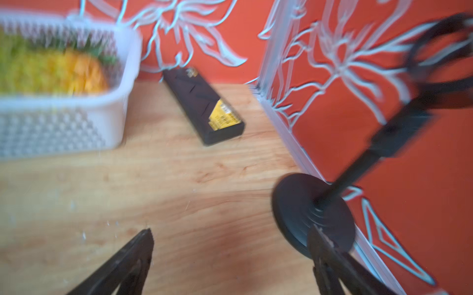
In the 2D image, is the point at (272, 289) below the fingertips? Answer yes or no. Yes
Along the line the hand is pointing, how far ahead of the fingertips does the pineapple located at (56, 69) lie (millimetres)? Around 176 millimeters
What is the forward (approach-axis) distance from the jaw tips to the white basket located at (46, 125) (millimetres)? Around 130 millimeters
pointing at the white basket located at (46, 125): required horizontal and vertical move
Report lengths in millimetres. 233 millimeters to the left, then 15 millimeters up
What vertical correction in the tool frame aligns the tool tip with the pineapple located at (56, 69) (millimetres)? 73 millimeters up
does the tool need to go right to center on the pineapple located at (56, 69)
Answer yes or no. No
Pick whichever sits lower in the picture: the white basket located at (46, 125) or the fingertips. The fingertips
